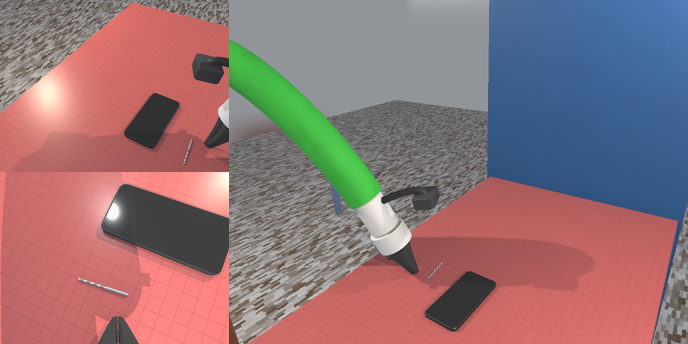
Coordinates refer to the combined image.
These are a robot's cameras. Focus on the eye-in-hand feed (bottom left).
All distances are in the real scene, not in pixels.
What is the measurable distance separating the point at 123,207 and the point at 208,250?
0.362 ft

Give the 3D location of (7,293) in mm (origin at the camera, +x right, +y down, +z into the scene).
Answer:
(-135, 45, 183)

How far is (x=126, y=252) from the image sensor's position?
7.02 inches

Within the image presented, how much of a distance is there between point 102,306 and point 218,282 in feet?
0.441

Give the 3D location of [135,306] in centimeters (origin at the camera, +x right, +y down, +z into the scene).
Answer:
(2.3, 5.6, 16.6)

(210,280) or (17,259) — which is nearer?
(210,280)

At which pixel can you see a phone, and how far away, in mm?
[169,228], 171 mm

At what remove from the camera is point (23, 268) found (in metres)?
0.187

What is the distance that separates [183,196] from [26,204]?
0.214 metres

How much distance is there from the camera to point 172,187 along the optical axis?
0.189m

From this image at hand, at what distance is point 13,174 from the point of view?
0.217m

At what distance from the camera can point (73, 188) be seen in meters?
0.202

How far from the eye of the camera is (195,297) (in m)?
0.162

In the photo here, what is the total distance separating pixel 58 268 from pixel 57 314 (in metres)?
0.056

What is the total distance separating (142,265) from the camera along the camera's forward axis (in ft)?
0.570

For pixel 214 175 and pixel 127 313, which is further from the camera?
pixel 214 175

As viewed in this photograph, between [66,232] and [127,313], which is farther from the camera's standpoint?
[66,232]

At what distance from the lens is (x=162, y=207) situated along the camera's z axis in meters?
0.176
